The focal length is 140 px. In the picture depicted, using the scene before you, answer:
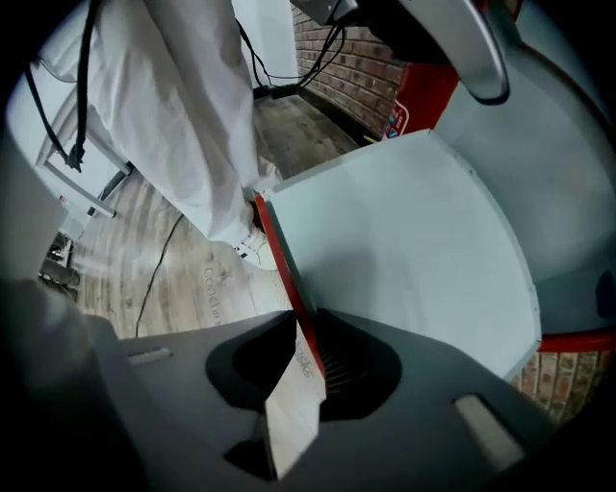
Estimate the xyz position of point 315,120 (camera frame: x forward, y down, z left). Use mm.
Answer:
(664, -665, -33)

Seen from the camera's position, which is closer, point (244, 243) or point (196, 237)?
point (244, 243)

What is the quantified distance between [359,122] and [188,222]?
32.09 inches

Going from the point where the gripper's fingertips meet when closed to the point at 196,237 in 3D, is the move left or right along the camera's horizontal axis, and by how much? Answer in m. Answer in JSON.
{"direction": "left", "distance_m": 0.392}

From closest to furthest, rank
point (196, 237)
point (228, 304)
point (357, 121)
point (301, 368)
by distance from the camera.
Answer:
point (301, 368) < point (228, 304) < point (196, 237) < point (357, 121)

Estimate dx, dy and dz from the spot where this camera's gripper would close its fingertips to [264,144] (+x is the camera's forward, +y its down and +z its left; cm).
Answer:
(49.8, -51.6, 20.9)

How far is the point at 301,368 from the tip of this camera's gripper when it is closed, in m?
0.33

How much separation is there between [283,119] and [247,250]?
795mm

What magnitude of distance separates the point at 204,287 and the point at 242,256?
17.7 centimetres

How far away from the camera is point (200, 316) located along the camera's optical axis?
35.0cm

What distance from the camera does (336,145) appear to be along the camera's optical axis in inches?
22.65

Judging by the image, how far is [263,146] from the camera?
0.60 meters

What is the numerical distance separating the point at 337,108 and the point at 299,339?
0.97 m

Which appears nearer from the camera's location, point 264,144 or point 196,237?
point 196,237

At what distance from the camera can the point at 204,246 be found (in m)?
0.43

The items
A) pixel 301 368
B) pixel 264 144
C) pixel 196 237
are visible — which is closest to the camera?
pixel 301 368

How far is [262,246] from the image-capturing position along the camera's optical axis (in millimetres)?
360

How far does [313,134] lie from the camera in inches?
24.22

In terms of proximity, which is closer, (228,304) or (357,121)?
(228,304)

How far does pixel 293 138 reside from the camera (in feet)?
1.99

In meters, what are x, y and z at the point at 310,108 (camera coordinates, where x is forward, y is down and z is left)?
(0.727, -0.843, -0.007)

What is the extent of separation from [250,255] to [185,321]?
32.6cm

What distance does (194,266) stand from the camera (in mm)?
404

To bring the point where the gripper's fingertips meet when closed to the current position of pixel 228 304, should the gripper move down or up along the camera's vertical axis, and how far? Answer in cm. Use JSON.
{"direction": "down", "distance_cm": 12.6}

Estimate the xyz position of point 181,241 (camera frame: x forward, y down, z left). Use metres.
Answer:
(0.438, 0.002, 0.476)

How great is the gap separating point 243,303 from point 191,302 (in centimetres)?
19.6

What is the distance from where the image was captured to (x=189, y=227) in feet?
1.50
